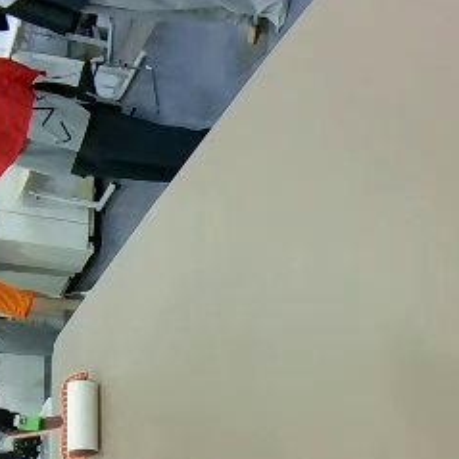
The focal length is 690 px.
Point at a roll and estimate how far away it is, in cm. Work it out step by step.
Location: (83, 390)
Opposite edges: (82, 381), (82, 456)
Size in pixels = 456 − 381 = 75 px
True size ≈ 10.6 cm
Distance = focal length × true size / size in pixels = 690 × 10.6 / 75 = 97.5 cm
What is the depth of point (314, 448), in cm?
46.6
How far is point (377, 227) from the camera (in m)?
0.427
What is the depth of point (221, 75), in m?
2.907
